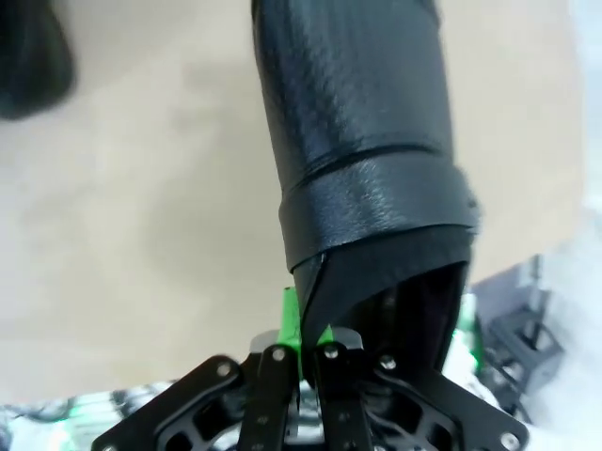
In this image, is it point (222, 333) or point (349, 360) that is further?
point (222, 333)

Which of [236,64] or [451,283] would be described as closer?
[451,283]

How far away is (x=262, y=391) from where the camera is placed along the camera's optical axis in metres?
0.088

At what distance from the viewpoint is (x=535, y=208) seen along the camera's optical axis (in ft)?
1.073

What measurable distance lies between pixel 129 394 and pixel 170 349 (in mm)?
301

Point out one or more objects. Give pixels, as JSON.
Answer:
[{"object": "dark blurred shoe", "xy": [33, 52]}]

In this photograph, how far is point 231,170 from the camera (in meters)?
0.258

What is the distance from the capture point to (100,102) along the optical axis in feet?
0.712

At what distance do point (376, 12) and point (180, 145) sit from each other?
0.620 feet

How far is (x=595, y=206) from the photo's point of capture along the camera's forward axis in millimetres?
1048

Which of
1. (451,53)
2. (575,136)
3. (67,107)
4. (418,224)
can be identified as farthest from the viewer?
(575,136)

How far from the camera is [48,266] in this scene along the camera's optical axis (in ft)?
0.841

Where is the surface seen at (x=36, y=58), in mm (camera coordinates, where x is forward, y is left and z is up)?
(173, 200, 133)

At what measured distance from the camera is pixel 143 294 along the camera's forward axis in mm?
284

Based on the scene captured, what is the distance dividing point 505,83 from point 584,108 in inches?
5.86

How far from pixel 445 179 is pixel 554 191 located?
344 millimetres

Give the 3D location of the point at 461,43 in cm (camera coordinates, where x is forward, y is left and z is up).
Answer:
(24.5, -14.0, 17.0)

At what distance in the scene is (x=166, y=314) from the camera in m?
0.296
